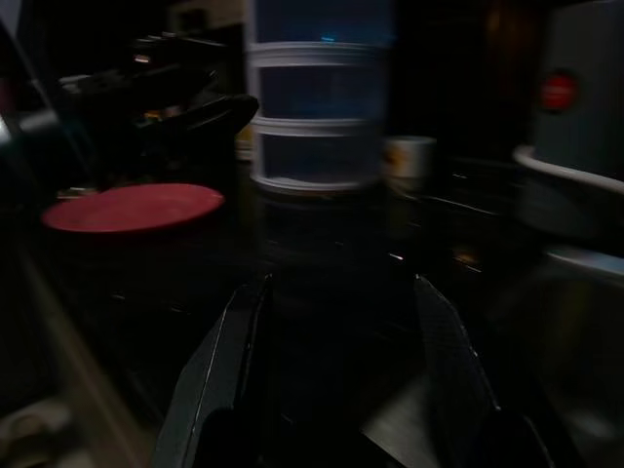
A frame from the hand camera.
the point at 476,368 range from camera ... 7.3 centimetres
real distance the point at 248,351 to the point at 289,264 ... 29.1 centimetres
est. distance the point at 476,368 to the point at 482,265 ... 33.0 centimetres
